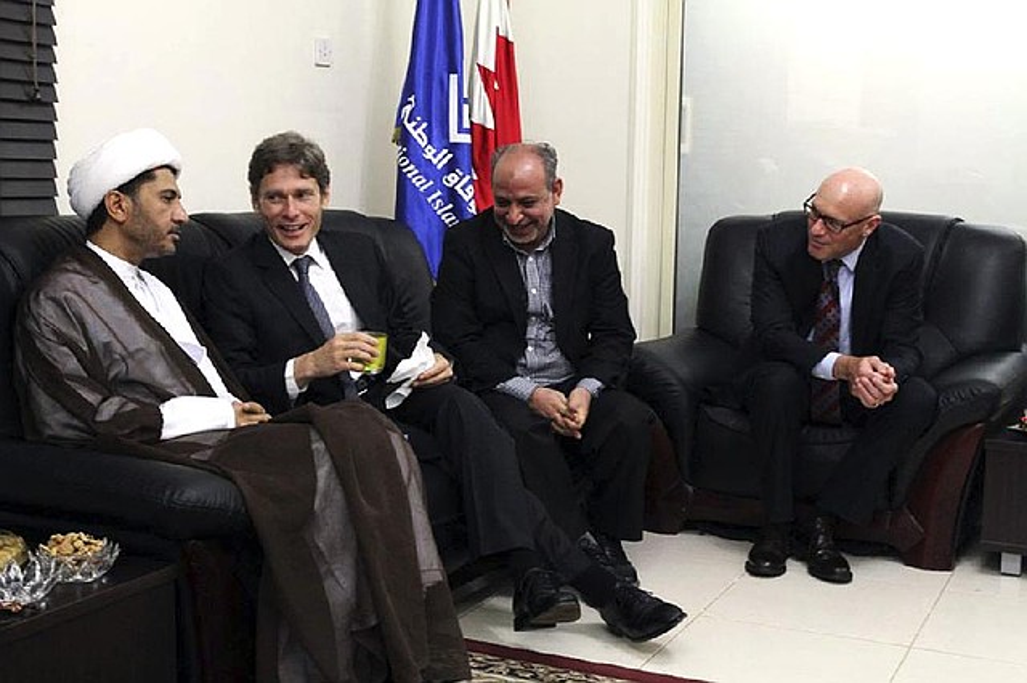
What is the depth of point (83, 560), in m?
2.592
